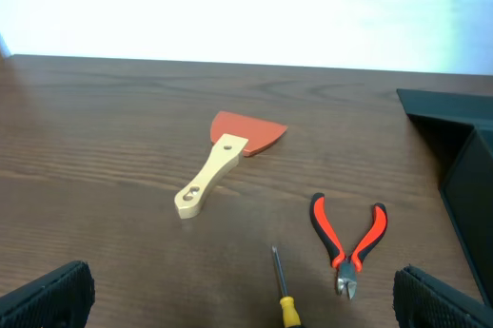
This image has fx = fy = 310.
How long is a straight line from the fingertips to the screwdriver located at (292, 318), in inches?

5.8

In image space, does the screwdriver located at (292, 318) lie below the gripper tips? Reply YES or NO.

YES

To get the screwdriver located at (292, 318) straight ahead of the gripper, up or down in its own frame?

down

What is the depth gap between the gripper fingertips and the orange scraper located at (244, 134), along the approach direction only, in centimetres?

29.7

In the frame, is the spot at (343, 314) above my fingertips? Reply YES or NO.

NO

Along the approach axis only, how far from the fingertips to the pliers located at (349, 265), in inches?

4.8

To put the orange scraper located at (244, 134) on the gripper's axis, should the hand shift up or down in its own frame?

down

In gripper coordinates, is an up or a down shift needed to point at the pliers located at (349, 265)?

down

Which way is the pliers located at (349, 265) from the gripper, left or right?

right

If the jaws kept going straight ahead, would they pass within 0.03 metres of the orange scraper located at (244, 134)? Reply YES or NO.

NO

